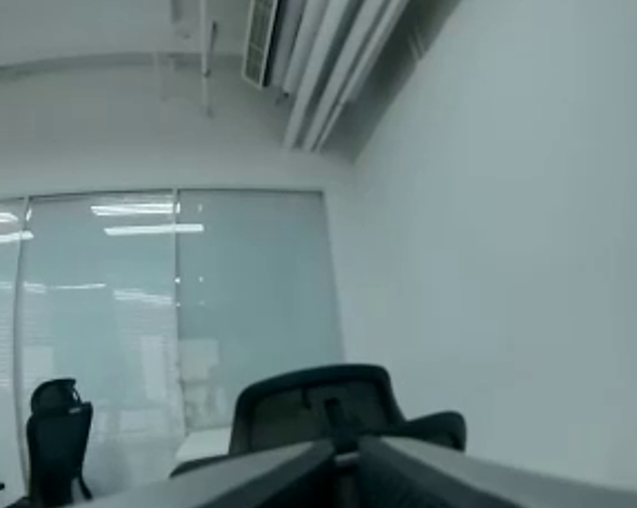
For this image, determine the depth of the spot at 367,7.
That's 1.420 m.
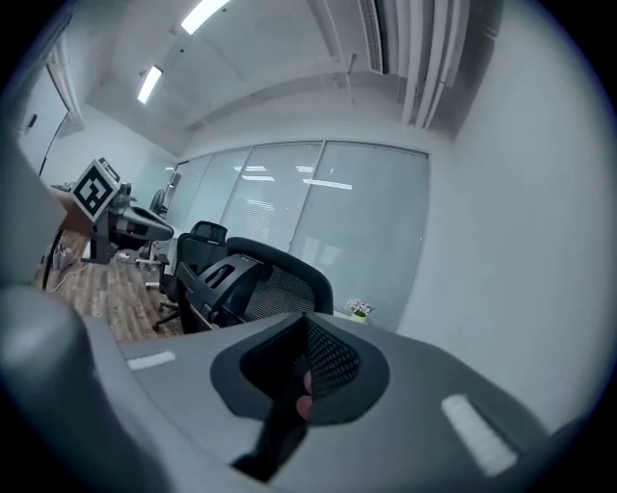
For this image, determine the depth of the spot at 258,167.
That's 1.611 m.
